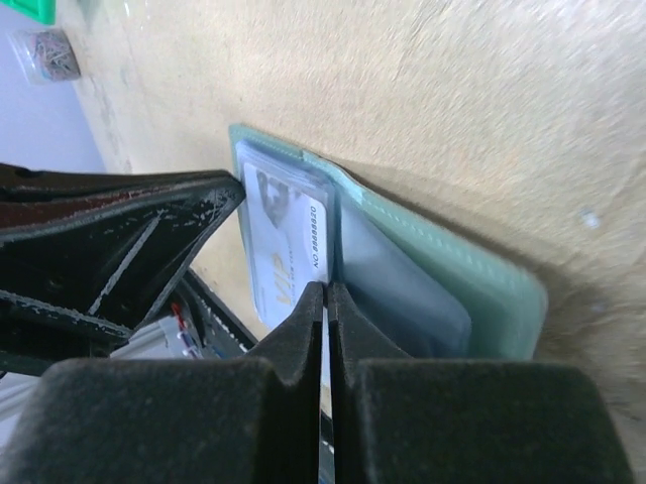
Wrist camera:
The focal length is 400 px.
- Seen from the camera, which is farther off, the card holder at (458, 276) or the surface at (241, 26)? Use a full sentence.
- In this photo, of the card holder at (458, 276) and the surface at (241, 26), the more distant one is the surface at (241, 26).
